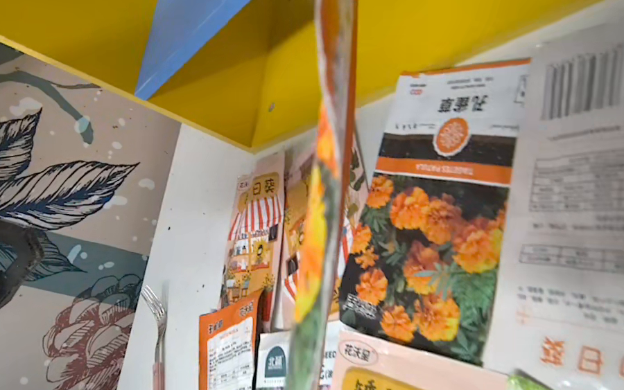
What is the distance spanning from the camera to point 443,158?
306 mm

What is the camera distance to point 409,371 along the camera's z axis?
0.28m

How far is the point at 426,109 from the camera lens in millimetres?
330

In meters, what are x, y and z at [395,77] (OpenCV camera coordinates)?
(0.061, -0.081, 0.366)

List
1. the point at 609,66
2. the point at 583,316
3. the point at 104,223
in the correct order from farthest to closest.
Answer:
the point at 104,223
the point at 609,66
the point at 583,316

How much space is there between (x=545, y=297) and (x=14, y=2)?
440mm

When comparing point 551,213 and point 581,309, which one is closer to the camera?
point 581,309

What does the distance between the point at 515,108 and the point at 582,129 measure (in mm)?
43

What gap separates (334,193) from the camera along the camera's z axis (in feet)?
0.24

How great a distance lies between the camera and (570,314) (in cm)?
22.3

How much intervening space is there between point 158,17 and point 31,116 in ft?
1.25

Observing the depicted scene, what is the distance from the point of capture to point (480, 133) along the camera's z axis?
0.958 ft

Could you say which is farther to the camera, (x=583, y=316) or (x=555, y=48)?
(x=555, y=48)

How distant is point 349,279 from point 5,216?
1.901ft

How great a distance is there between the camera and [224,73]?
1.654ft

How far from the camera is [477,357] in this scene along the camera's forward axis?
0.830 feet

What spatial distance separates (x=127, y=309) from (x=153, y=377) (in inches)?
9.13

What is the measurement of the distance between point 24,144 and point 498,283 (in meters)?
0.69

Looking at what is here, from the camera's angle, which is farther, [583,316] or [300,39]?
[300,39]

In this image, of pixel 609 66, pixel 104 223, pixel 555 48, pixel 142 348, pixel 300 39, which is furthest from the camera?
pixel 104 223

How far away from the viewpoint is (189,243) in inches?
23.56

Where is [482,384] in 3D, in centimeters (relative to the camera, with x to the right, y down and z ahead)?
(8.7, 9.2, 24.4)

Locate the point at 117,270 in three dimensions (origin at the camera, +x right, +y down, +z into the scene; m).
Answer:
(-0.325, 0.118, 0.745)
